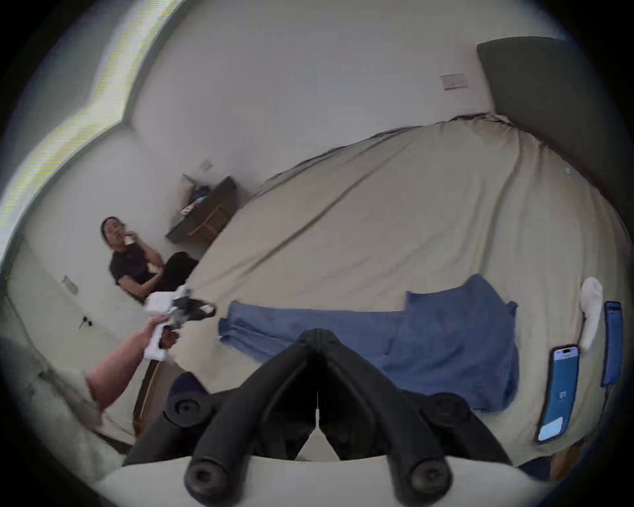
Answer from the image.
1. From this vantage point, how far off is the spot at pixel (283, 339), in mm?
About 367 millimeters.
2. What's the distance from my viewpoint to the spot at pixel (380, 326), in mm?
About 292 millimeters.
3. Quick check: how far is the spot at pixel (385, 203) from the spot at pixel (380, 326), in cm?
About 36.3 centimeters.
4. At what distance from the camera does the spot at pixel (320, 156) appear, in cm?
About 124.3 centimeters.
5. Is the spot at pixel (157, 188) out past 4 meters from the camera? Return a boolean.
False
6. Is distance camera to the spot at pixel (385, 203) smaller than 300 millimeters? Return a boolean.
False
